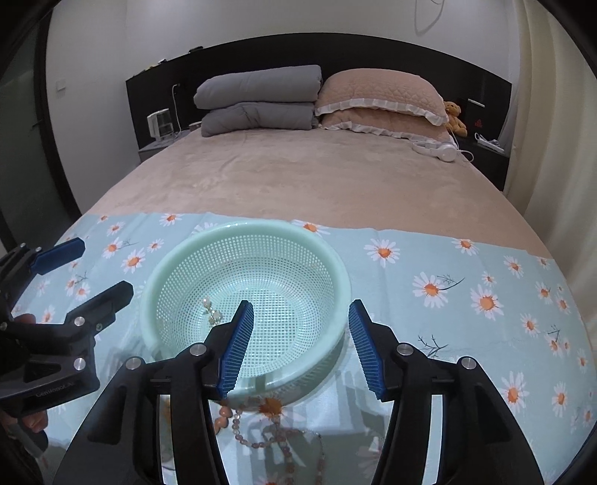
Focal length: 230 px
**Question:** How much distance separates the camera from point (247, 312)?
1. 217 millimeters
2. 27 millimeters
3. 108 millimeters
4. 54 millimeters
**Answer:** 3

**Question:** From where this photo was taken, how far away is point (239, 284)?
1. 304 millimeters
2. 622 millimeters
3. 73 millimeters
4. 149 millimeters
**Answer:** 1

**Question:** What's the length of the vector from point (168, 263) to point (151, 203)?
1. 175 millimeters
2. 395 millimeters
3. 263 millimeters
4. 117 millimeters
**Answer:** 2

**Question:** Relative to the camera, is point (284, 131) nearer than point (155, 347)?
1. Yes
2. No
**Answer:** 2

